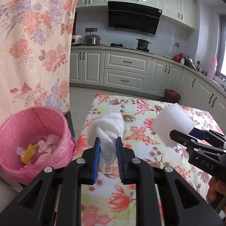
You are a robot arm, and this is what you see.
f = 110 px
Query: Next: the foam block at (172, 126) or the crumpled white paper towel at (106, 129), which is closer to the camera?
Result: Of the foam block at (172, 126) and the crumpled white paper towel at (106, 129), nearest the camera position is the crumpled white paper towel.
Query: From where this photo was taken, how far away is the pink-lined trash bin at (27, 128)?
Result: The pink-lined trash bin at (27, 128) is at a depth of 0.297 meters.
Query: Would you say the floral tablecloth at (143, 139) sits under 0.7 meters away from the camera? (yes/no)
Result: yes
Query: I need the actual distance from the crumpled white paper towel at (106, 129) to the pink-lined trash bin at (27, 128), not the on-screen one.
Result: Going straight from the crumpled white paper towel at (106, 129) to the pink-lined trash bin at (27, 128) covers 0.351 meters.
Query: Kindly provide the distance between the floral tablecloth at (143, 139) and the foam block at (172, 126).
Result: From the floral tablecloth at (143, 139) to the foam block at (172, 126) it is 0.181 meters.
